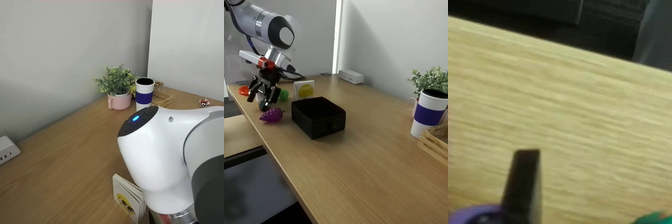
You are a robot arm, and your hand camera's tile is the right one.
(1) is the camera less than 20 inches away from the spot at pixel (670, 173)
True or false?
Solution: True
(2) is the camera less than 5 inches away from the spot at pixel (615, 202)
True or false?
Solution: False
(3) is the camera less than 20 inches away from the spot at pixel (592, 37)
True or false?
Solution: False
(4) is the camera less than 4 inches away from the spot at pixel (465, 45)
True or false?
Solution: False
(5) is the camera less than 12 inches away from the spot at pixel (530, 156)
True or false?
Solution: True
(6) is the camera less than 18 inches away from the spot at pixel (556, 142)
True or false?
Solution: True
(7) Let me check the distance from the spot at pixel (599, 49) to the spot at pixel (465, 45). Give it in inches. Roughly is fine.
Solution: 34
